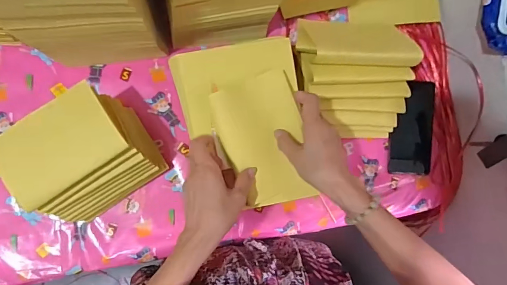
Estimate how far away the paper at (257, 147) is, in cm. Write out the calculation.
Edges: (247, 79), (275, 204)
Physical span ≈ 17.5 cm
Apparent span = √((275 - 247)² + (204 - 79)²) = 128 px
Focal length ≈ 360 px
Depth = focal length · physical span / apparent span = 360 · 17.5 / 128 = 49.2 cm
